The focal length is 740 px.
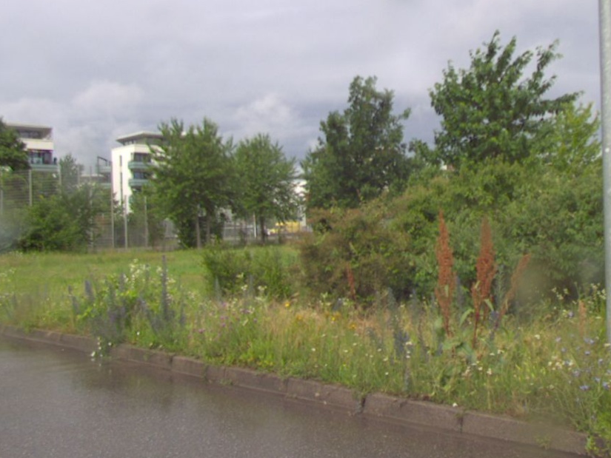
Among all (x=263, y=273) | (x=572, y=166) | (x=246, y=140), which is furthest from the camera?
(x=246, y=140)

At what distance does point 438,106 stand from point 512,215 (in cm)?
782

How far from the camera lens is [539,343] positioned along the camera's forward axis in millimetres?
7662

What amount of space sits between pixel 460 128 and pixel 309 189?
49395mm

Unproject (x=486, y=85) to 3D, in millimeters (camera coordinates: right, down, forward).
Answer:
(3704, -2859, 14940)

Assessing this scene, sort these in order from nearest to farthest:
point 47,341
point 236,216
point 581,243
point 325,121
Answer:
point 581,243
point 47,341
point 325,121
point 236,216

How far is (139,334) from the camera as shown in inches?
374

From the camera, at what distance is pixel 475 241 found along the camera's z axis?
9086 mm

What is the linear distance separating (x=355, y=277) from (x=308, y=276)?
819 millimetres

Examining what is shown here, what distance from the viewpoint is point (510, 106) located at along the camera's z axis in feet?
49.8

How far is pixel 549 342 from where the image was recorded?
6.40 m

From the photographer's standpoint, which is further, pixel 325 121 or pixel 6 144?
pixel 6 144

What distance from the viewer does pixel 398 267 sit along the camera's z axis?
33.7 feet

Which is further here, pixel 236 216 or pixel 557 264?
pixel 236 216

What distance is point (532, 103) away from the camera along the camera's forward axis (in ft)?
50.8

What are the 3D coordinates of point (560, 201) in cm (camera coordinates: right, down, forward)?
(323, -34, 919)

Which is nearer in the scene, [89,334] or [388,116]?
[89,334]

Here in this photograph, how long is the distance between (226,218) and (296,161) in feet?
35.4

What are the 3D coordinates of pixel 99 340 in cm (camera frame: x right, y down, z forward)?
(-270, 143, 988)

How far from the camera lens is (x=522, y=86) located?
16.6 metres

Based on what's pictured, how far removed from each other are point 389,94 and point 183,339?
32486 millimetres

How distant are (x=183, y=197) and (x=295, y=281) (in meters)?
38.8

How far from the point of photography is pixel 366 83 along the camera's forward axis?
40.3 meters
